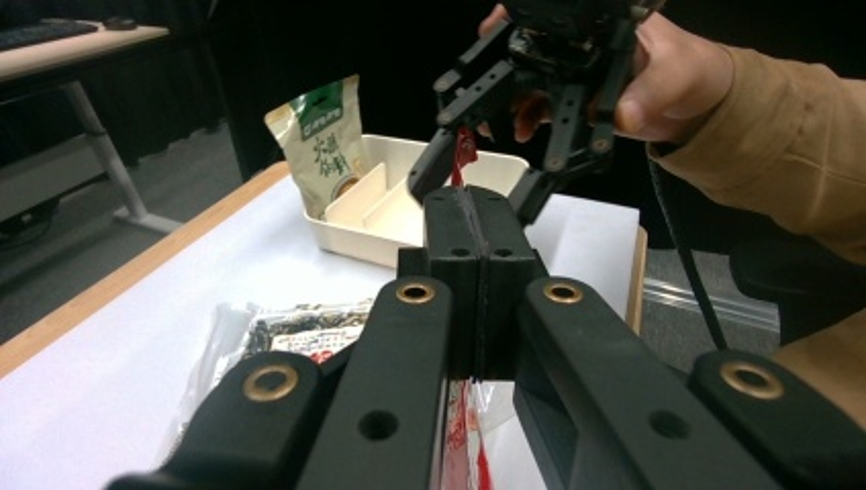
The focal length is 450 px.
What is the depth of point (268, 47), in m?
1.329
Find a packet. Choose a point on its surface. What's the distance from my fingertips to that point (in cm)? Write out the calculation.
Where the fingertips would meet: pixel (452, 226), depth ≈ 10.8 cm
Packet: pixel (313, 125), depth ≈ 48.2 cm
Ahead = object depth - fingertip depth = 48.2 - 10.8 = 37.4 cm
Right of the fingertips ≈ -13.5 cm
Down from the fingertips ≈ -12.6 cm
Distance = √(ahead² + right² + down²) = √(37.4² + (-13.5)² + (-12.6)²) = 41.7 cm
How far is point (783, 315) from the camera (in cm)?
45.3
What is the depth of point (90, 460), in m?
0.332
